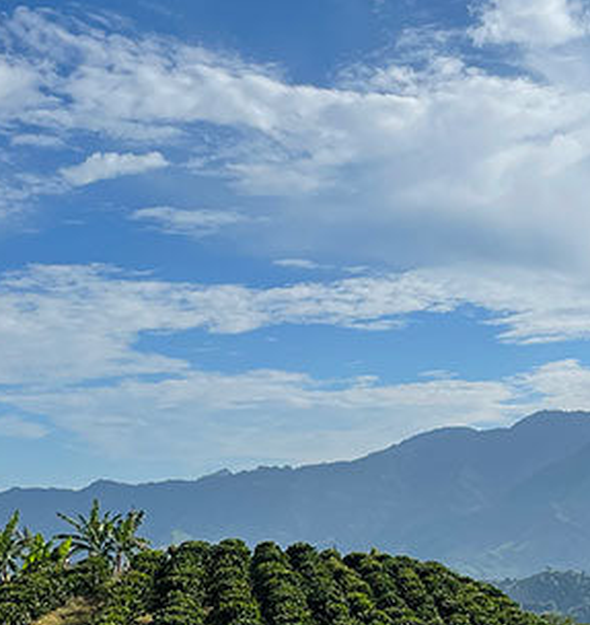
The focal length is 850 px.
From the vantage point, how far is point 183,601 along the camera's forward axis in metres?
32.9

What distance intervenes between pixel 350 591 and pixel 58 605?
13198mm

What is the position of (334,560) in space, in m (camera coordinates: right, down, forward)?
(2.29, 14.62, 47.26)

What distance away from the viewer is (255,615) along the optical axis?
31.6 meters

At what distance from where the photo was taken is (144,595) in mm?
37900

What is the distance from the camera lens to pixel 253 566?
45.2 meters

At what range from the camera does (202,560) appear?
4669 centimetres

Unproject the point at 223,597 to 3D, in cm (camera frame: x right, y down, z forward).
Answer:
(-301, 1254, 3574)

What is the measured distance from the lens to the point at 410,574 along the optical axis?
44.0m

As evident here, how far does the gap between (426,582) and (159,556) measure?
1537cm

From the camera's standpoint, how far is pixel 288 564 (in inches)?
1807

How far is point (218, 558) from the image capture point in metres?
46.7

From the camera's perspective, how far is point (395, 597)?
39.0m

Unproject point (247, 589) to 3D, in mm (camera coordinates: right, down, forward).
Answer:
(-2086, 12968, 37950)
